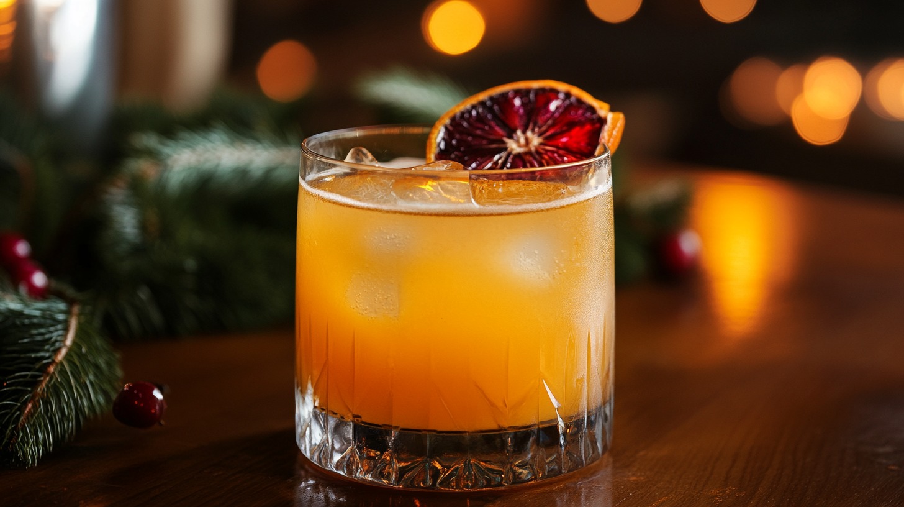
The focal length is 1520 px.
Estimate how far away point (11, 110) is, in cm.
58.0
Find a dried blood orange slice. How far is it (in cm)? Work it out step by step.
Location: (524, 127)
Edges: (428, 138), (624, 118)
Span in pixels = sqrt((624 - 428)^2 + (138 - 118)^2) = 197 px
True span ≈ 5.5 cm
Depth = focal length * true span / span in pixels = 1520 * 5.5 / 197 = 42.4 cm
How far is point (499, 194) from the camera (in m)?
0.386
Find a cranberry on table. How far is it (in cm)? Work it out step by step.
Location: (139, 405)
Edges: (113, 406), (166, 404)
Span in pixels = sqrt((166 - 113)^2 + (406 - 404)^2) = 53 px
True span ≈ 1.5 cm
Depth = focal length * true span / span in pixels = 1520 * 1.5 / 53 = 43.0 cm
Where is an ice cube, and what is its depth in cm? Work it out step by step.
Location: (516, 192)
Edges: (471, 191), (570, 192)
Span in pixels = sqrt((570 - 471)^2 + (192 - 191)^2) = 99 px
True span ≈ 2.5 cm
Depth = focal length * true span / span in pixels = 1520 * 2.5 / 99 = 38.4 cm
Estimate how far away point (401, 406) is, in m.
0.397
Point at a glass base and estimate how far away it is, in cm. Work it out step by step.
Location: (453, 451)
Edges: (301, 448), (605, 451)
Span in pixels = sqrt((605 - 301)^2 + (451 - 448)^2) = 304 px
True span ≈ 8.0 cm
Depth = focal length * true span / span in pixels = 1520 * 8.0 / 304 = 40.0 cm
